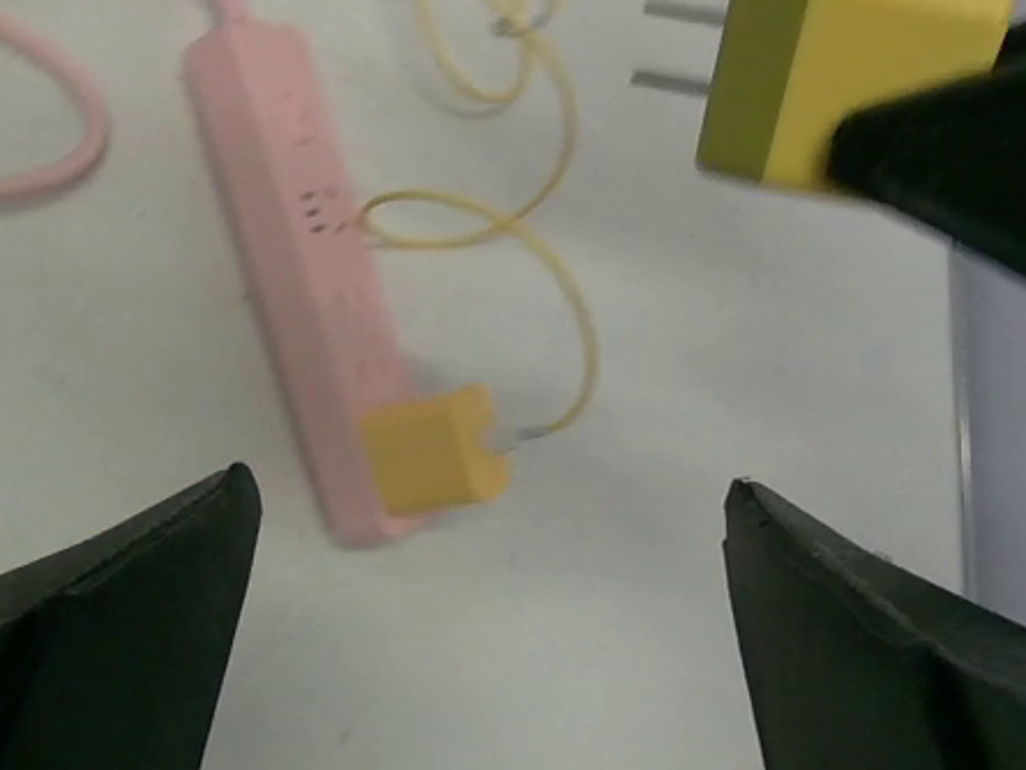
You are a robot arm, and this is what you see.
Q: In terms of the image's left and right, which way does the small yellow block near (427, 446) go to reach the pink power strip near (247, 72)?
A. right B. left
A: B
Q: From this view, does the small yellow block near (427, 446) appear narrower than 1.1 inches?
A. No B. Yes
A: A
Q: Picture-wise, does getting the pink power strip near (247, 72) to the small yellow block near (427, 446) require moving it down or up?
A. up B. down
A: B
